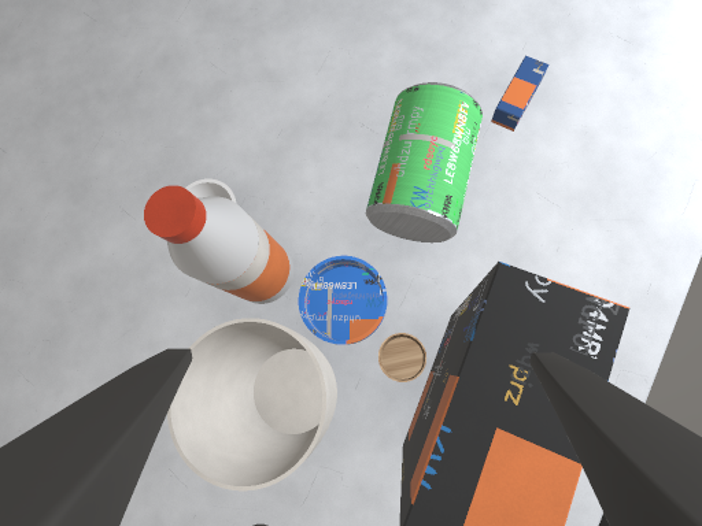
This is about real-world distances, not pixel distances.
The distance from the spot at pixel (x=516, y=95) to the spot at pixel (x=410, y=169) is 14 cm.
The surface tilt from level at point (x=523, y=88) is 0°.
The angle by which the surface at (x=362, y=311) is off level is 0°.
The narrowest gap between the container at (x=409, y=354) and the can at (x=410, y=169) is 8 cm.
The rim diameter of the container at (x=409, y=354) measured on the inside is 3 cm.
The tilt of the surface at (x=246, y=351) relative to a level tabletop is 83°.
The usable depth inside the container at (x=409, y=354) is 3 cm.
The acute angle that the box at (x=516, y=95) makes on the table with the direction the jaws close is 60°.
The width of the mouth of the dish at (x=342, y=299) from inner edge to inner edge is 7 cm.
